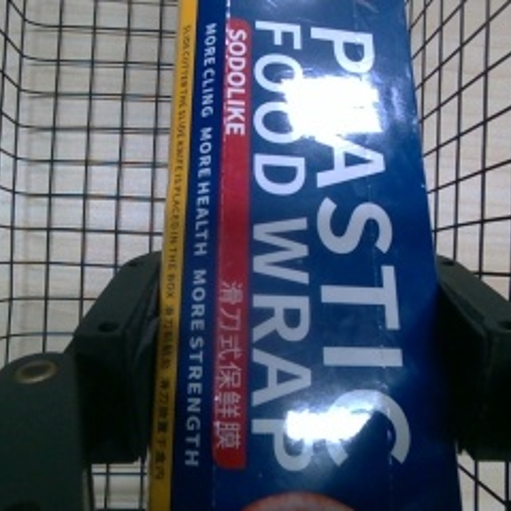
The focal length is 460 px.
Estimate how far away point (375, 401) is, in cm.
7.5
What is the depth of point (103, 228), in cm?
17.7
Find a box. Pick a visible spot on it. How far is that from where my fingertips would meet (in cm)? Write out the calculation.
Where the fingertips would meet: pixel (282, 286), depth ≈ 11.4 cm
Box: pixel (301, 424), depth ≈ 7.2 cm
Ahead = object depth - fingertip depth = 7.2 - 11.4 = -4.2 cm
Right of the fingertips ≈ 0.0 cm
Down from the fingertips ≈ 1.9 cm
Straight-line distance = sqrt(ahead^2 + right^2 + down^2) = sqrt((-4.2)^2 + 0.0^2 + 1.9^2) = 4.6 cm
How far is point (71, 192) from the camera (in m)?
0.176
